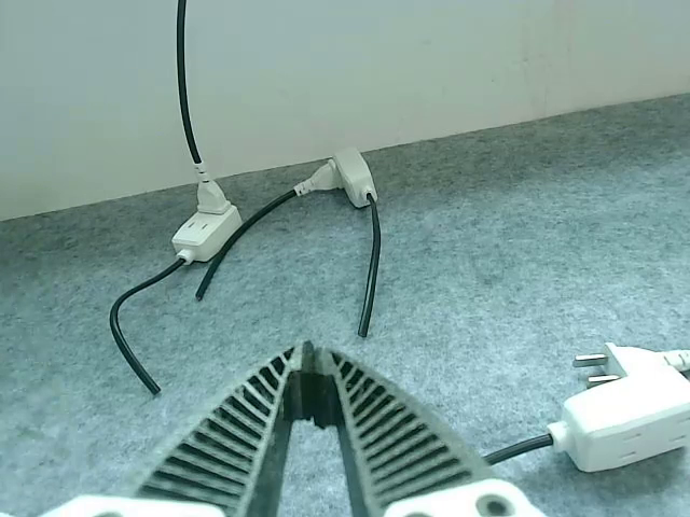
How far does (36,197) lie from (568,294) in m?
0.445

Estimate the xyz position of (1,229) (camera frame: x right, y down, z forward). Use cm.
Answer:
(-31.3, -2.6, 42.8)

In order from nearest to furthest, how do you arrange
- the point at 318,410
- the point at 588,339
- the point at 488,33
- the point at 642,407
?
the point at 318,410
the point at 642,407
the point at 588,339
the point at 488,33

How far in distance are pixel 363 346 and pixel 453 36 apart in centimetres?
27.5

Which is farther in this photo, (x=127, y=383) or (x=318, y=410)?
(x=127, y=383)

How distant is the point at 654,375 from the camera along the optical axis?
0.638 ft

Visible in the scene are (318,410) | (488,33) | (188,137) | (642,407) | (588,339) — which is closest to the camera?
(318,410)

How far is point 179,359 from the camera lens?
27.7cm

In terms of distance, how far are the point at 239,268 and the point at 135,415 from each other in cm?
11.7

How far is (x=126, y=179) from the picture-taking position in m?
0.437

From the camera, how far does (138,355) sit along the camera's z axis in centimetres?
28.4

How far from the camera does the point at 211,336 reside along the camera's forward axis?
11.33 inches

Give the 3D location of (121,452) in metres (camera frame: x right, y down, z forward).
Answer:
(-0.114, 0.093, 0.234)

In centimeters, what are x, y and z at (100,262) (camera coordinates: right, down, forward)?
(-19.2, 0.2, 36.6)

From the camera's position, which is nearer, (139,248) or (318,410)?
(318,410)

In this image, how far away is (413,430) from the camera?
0.094 m

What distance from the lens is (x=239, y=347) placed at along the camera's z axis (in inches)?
10.91

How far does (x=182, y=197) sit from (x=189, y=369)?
203 millimetres

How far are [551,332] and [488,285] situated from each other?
4.6cm

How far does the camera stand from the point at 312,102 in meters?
0.416

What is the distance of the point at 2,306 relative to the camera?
340 millimetres

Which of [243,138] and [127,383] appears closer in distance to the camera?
[127,383]

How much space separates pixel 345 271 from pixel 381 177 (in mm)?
122
